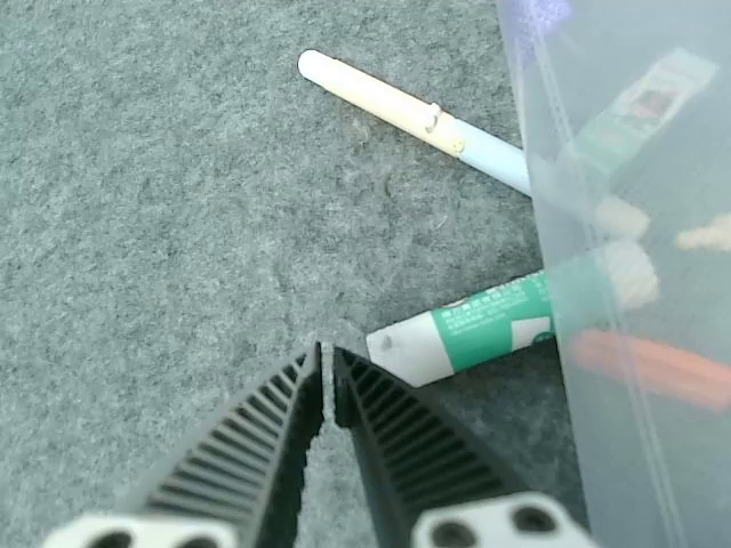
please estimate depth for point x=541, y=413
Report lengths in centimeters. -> 15.3 cm
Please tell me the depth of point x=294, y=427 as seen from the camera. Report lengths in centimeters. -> 10.1 cm
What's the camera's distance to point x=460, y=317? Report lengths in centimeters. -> 15.0 cm
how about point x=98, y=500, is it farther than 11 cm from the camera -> Yes
